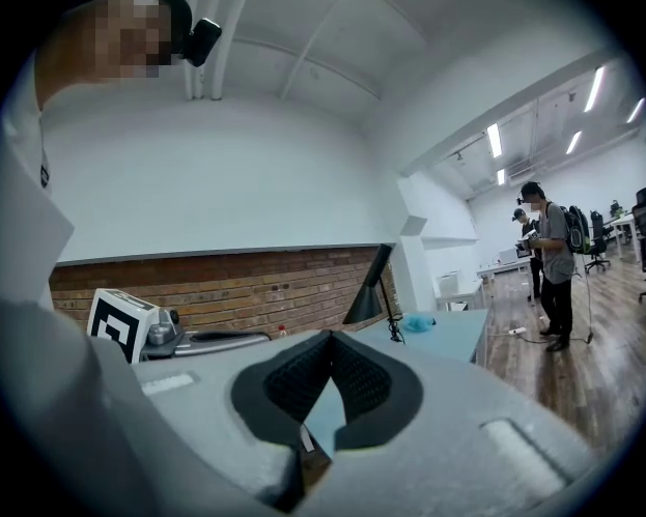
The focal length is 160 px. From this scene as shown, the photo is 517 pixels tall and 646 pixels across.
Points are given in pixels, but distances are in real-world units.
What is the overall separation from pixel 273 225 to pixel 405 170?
4.751ft

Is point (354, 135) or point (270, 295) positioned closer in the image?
point (270, 295)

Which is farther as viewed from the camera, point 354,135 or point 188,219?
point 354,135

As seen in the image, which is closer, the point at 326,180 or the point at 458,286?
the point at 326,180

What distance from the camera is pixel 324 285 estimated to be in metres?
1.101

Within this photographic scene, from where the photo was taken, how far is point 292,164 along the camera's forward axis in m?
1.038

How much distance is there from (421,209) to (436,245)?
3.643 ft

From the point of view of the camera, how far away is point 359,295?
515 mm

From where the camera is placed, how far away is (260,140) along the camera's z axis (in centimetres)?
94.9

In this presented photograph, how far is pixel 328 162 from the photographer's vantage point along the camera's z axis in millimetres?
1218

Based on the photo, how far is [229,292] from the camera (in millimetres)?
805

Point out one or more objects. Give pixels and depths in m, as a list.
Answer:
- lamp [369,290]: 0.505 m

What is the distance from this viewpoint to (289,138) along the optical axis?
3.537 ft

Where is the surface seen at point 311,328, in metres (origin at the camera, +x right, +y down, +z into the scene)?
(-0.077, 0.465, 0.984)

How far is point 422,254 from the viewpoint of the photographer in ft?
4.924

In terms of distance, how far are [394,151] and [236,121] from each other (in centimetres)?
151.3

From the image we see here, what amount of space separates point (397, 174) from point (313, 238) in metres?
1.149

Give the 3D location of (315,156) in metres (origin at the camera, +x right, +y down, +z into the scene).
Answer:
(-0.065, -0.844, 1.161)
